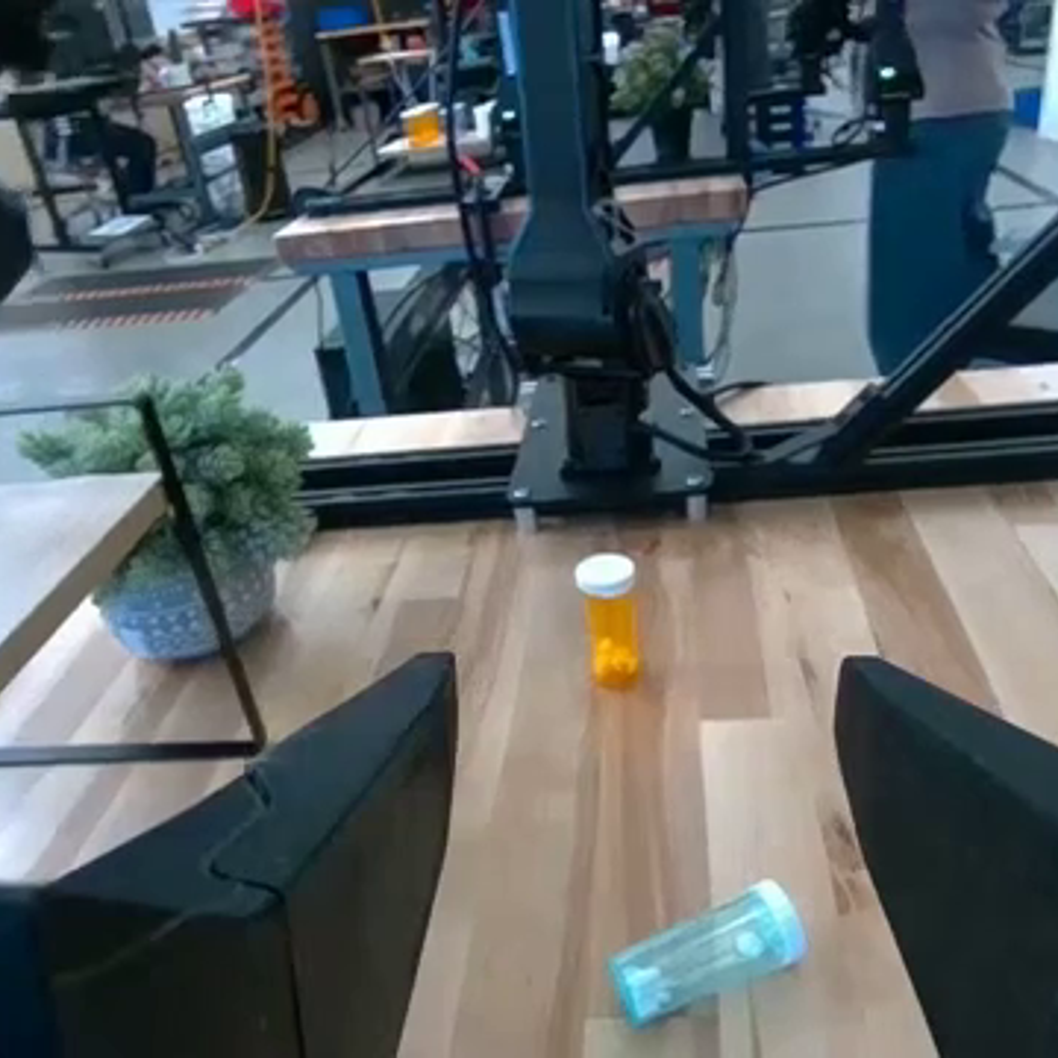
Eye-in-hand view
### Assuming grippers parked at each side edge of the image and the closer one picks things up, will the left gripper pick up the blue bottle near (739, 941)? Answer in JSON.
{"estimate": "no"}

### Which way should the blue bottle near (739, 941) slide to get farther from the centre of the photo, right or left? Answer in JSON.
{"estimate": "right"}

